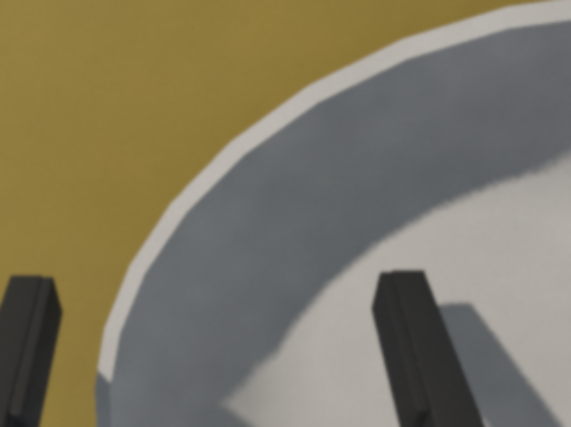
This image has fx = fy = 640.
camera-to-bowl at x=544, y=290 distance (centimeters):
15
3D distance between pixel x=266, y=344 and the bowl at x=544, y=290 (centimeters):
6
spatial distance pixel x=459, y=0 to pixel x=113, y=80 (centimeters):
7
